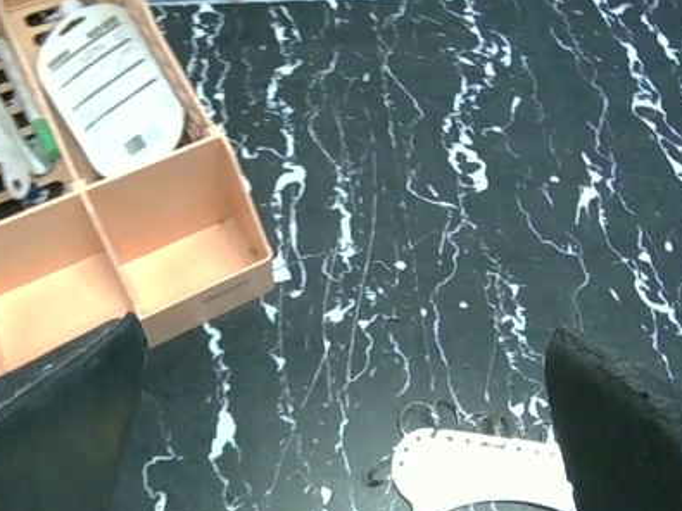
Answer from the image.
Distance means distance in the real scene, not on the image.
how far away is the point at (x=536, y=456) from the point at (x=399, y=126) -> It's about 9.9 inches.
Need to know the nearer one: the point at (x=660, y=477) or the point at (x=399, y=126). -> The point at (x=660, y=477), it seems.
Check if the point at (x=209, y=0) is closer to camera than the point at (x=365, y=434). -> No
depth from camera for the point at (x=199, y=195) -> That's 16.5 inches.
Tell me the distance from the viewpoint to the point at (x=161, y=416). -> Looks like 15.6 inches.
